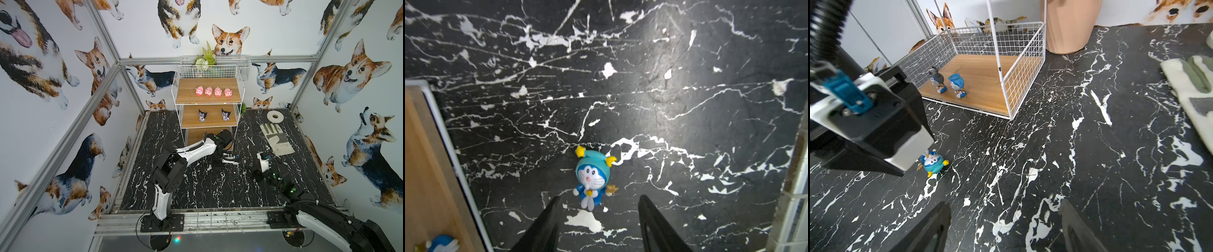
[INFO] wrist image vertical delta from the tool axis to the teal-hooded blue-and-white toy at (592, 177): Up 0.2 cm
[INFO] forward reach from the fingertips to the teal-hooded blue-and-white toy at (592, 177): 1.9 cm
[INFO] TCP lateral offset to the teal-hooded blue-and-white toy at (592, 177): Left 0.8 cm
